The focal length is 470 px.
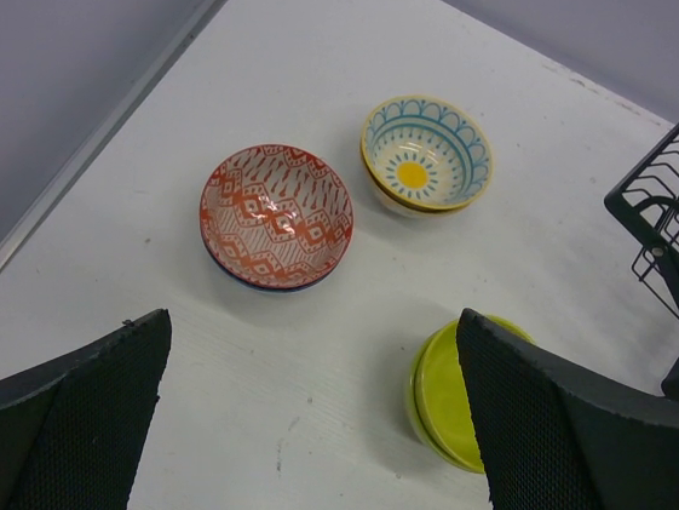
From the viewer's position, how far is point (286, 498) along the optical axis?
0.351m

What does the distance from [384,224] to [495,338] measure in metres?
0.356

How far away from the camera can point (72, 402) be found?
0.297 feet

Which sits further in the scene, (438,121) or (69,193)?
(438,121)

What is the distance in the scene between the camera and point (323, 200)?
403 mm

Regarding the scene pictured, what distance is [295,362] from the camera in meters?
0.394

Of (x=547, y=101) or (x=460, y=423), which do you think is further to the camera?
(x=547, y=101)

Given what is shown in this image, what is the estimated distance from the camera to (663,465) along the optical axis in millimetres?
61

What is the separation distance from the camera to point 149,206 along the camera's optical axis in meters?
0.420

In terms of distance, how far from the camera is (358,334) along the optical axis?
416 millimetres

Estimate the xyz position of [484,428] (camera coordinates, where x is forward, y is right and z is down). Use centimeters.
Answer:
(11.9, 3.7, 4.4)

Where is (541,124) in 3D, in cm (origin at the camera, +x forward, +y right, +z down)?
(57.5, 24.5, -15.8)

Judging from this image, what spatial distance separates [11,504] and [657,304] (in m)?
0.589

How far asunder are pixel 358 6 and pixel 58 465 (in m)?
0.614

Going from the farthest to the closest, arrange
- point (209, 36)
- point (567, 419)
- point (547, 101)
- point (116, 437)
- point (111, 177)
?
1. point (547, 101)
2. point (209, 36)
3. point (111, 177)
4. point (116, 437)
5. point (567, 419)

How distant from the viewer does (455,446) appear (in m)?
0.360

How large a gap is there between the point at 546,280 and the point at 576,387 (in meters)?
0.436

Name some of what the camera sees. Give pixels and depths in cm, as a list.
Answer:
- red patterned bowl (276, 215): 41.3 cm
- lime bowl (454, 390): 38.0 cm
